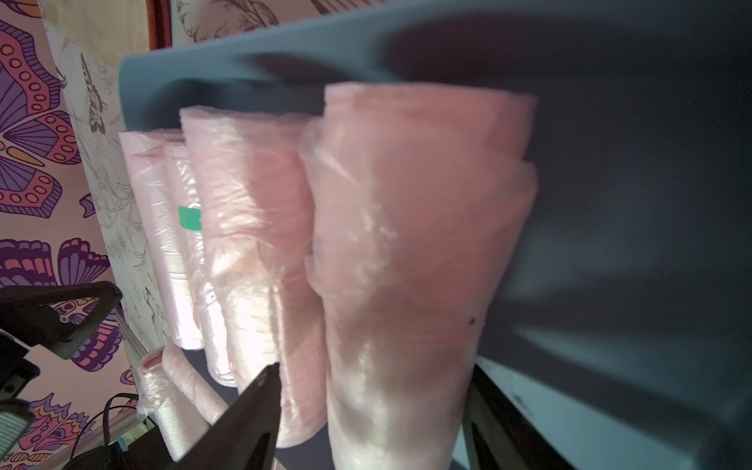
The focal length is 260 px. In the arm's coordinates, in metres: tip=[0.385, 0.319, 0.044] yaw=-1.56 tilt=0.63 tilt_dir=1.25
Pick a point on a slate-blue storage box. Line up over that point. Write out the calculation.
Slate-blue storage box: pixel (610, 162)
Where the gripper would land: (412, 333)
Gap right in the picture ≈ 0.055 m
Gap up in the picture ≈ 0.072 m
Picture right, in the arm's axes = (cos(yaw), sin(yaw)) = (cos(-1.56), sin(-1.56)) = (0.011, -1.000)
Picture up, in the arm's axes = (-sin(yaw), cos(yaw)) = (1.000, 0.011)
Move = gap right * picture right + gap up * picture up = 0.055 * (0.011, -1.000) + 0.072 * (1.000, 0.011) = (0.073, -0.054) m
New position = tip + move = (0.385, 0.319) + (0.073, -0.054) = (0.458, 0.265) m
Length of the move = sqrt(0.073^2 + (-0.054)^2) = 0.091 m
Lined up to begin with (within 0.02 m)? 0.091 >= 0.02, so no
